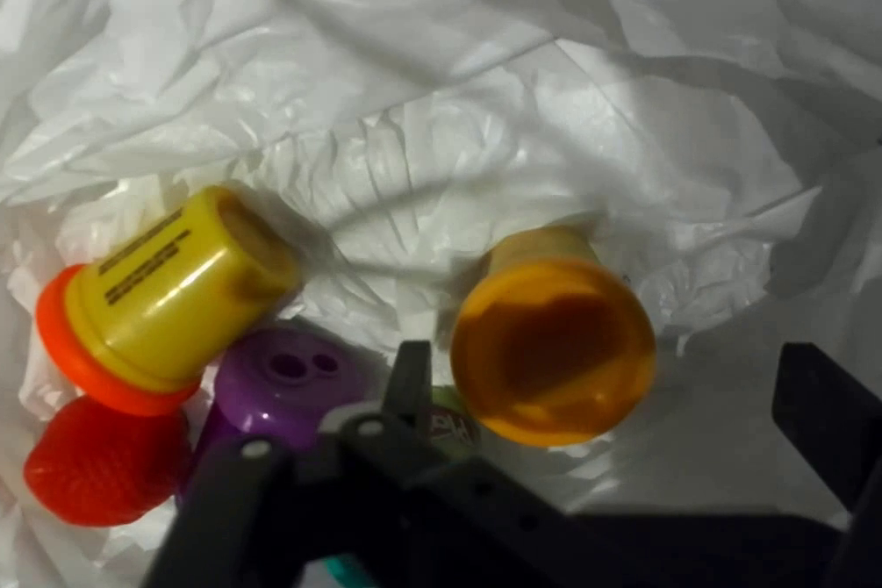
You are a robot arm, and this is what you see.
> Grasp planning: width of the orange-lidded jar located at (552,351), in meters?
0.051 meters.
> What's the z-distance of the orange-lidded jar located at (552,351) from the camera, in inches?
6.3 inches.
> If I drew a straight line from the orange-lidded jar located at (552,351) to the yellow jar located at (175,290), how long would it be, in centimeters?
10.0 centimeters.
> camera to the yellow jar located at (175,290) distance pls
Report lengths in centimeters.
17.1 centimeters.
